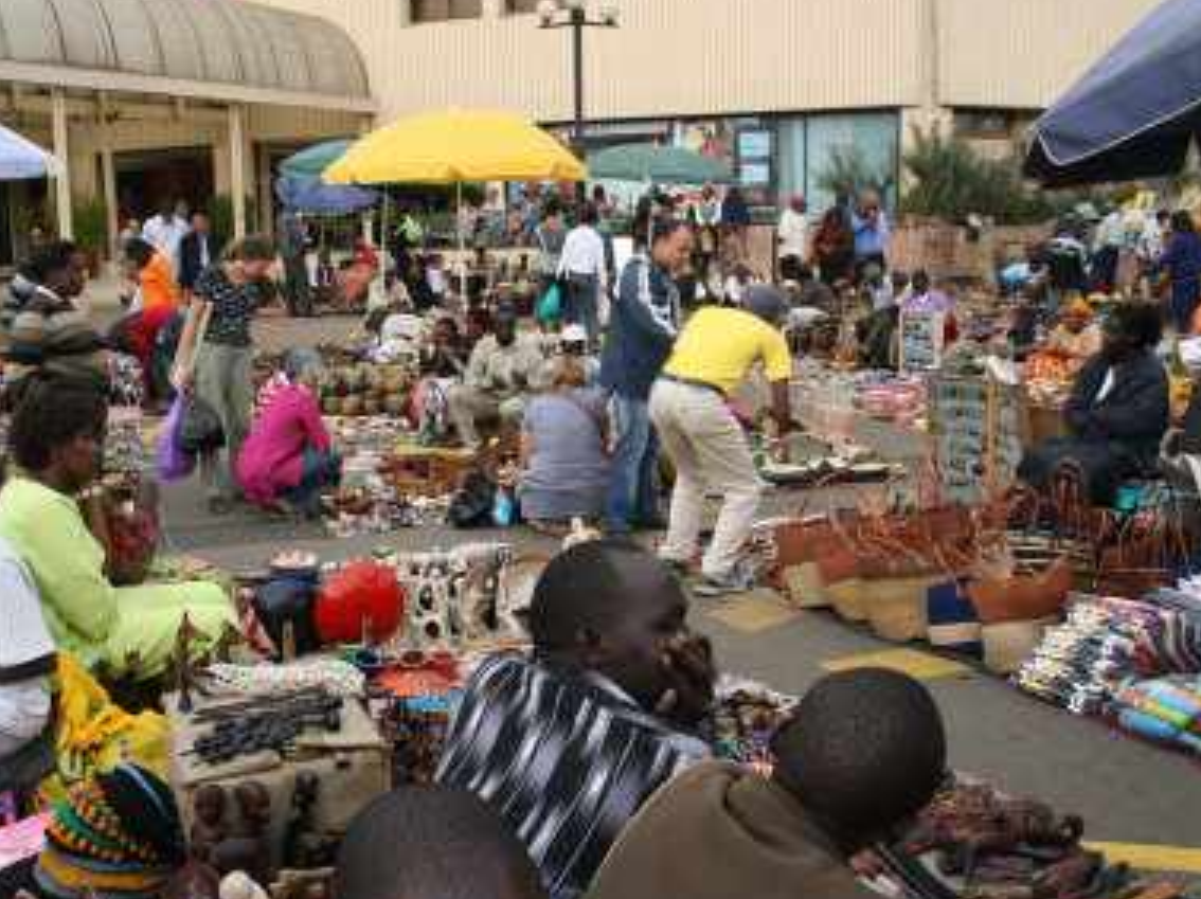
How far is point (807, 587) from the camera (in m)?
7.406
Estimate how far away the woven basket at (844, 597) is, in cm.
706.6
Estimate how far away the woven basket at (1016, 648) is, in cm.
629.7
